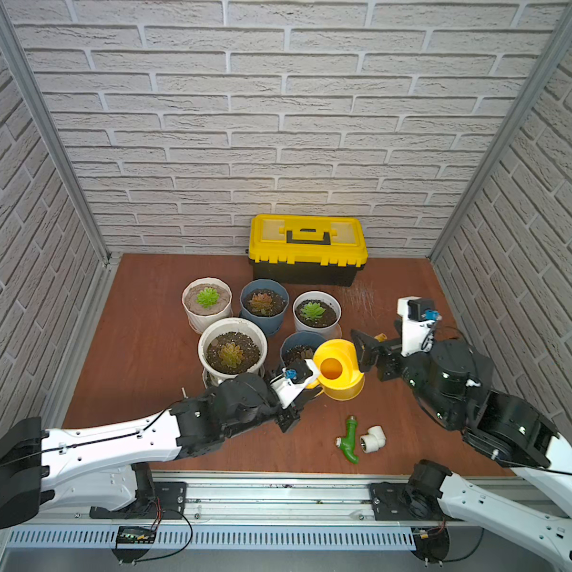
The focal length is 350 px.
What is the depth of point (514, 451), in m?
0.43
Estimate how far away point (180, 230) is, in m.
1.19
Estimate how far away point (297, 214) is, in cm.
112.5
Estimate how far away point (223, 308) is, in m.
0.94
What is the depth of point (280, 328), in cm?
102.1
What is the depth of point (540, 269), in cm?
80.6
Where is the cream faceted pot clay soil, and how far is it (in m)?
(206, 300), 0.952 m
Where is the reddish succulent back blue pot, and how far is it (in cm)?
(260, 302), 96.6 cm
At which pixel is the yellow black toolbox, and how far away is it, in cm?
(302, 250), 101.9 cm
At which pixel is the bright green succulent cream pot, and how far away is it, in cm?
(208, 297), 95.3 cm
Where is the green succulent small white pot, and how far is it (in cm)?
(311, 311), 95.1 cm
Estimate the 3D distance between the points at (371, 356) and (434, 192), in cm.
74.0
